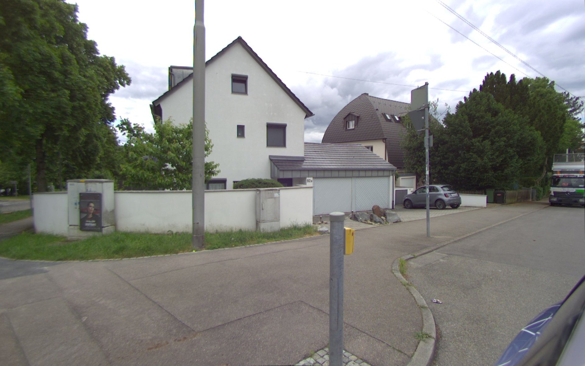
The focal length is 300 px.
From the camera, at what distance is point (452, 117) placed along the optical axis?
917 inches

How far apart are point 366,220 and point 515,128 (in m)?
17.8

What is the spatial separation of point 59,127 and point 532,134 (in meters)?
28.3

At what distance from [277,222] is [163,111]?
995 centimetres

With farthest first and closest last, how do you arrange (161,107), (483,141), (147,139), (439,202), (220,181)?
(483,141), (439,202), (220,181), (161,107), (147,139)

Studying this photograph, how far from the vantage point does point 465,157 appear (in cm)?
2287

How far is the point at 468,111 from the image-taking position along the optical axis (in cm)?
2335

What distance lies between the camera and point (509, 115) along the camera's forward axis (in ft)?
72.6

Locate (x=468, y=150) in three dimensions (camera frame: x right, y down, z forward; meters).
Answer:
(13.33, -2.05, 22.45)

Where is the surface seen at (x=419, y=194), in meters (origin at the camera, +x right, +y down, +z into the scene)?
(8.47, 0.96, 19.61)

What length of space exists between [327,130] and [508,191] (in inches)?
743

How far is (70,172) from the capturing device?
29.7 m

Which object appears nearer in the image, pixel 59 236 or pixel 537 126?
pixel 59 236

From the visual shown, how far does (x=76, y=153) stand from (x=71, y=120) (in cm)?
1595

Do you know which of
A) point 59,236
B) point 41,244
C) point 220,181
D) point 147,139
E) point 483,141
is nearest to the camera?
point 41,244

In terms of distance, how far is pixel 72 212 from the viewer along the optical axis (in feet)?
24.6

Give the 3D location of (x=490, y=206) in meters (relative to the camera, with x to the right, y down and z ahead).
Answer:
(12.82, 1.63, 19.20)

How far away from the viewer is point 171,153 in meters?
9.26

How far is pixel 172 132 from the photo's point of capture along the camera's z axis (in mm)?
10437

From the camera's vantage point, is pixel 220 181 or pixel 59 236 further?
pixel 220 181

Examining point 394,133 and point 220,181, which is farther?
point 394,133

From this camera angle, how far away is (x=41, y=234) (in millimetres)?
7637

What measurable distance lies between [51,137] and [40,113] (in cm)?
1624
